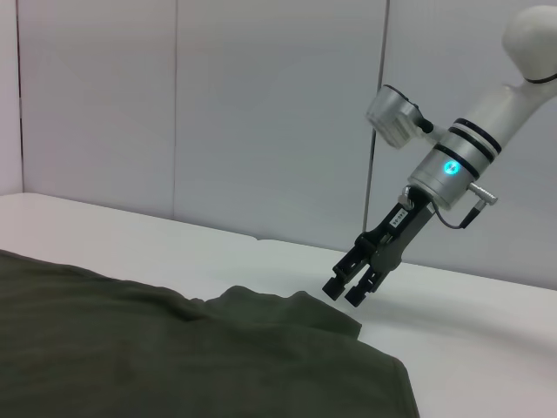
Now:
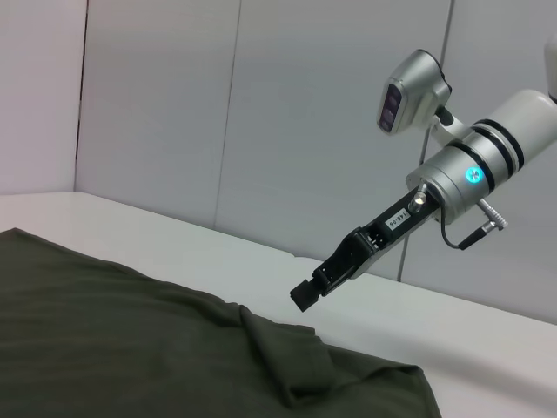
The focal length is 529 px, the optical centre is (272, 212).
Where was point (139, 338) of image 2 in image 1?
[102, 342]
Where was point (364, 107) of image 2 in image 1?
[313, 84]
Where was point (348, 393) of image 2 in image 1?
[318, 375]
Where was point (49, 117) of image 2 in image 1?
out of view
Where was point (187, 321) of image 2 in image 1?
[151, 319]
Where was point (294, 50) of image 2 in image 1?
[237, 29]
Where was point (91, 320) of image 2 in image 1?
[50, 328]
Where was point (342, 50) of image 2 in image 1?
[286, 27]
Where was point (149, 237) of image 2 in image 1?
[105, 234]
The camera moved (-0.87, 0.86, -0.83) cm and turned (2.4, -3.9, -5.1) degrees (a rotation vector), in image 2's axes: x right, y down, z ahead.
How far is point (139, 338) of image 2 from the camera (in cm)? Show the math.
Match in image 1: (102, 342)
Lens distortion: small
With the camera's turn undone = (102, 342) rotated by (-2.4, 3.9, 5.1) degrees = (128, 349)
Disparity in x = 128 - 139 = -11 px
Pixels from centre = 128 - 272 = -144 px
Depth = (focal length * move right - pixels from centre * move ahead) / disparity = (529 * (-0.87) - (-144) * (-0.83)) / (-11) = (-460.23 - 119.52) / (-11) = -579.75 / (-11) = 52.7 cm
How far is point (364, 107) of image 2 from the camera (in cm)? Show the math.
Match in image 1: (313, 84)
Lens distortion: small
With the camera's turn undone = (313, 84) rotated by (-2.4, 3.9, 5.1) degrees = (359, 112)
Disparity in x = 359 - 364 = -5 px, too small to triangulate
Estimated depth ≈ 85.1 cm
